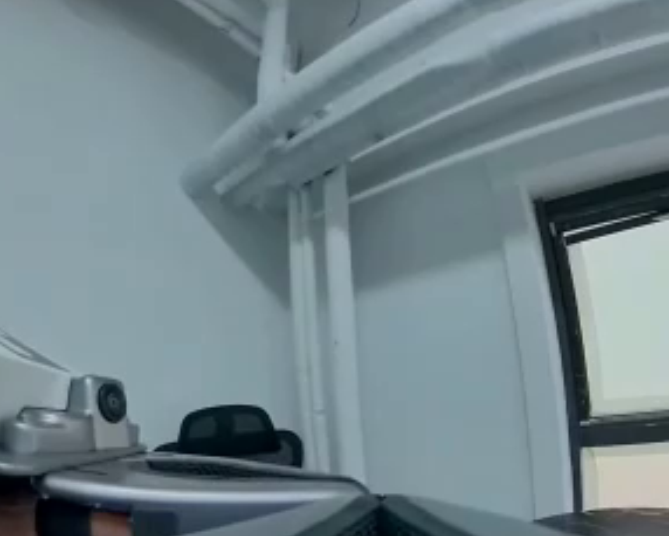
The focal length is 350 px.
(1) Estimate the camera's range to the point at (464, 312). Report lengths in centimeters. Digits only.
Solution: 108.0
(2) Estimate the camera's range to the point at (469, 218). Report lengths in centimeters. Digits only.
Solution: 113.5
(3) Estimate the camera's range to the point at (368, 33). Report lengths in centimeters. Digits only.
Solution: 82.8
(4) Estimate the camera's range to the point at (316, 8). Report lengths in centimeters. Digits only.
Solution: 161.0
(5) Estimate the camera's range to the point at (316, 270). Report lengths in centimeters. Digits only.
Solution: 129.4
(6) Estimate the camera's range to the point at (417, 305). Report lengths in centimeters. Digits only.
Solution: 120.0
